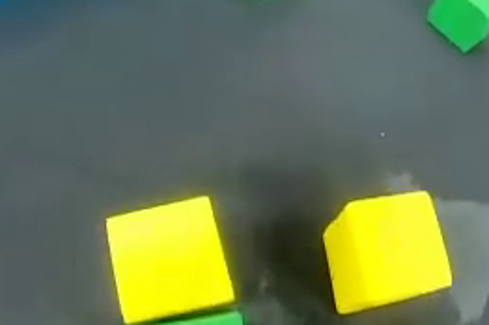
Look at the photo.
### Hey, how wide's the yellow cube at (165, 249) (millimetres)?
29 mm, roughly.

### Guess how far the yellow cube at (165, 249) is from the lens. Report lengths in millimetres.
The camera is 103 mm from the yellow cube at (165, 249).

